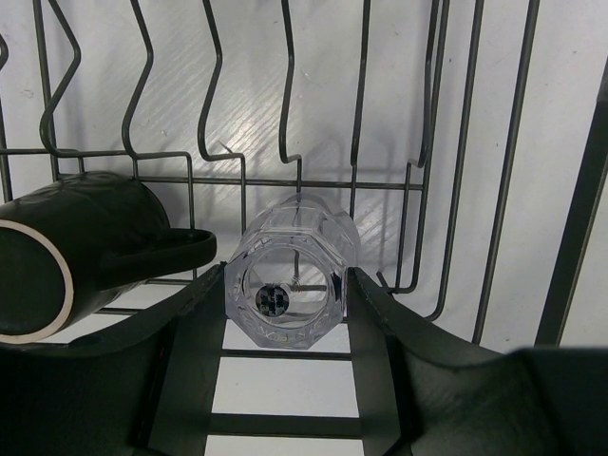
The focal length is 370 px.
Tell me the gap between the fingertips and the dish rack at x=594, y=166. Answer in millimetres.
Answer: 111
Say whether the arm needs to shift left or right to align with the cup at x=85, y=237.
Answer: left
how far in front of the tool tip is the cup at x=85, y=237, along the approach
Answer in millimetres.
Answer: 7
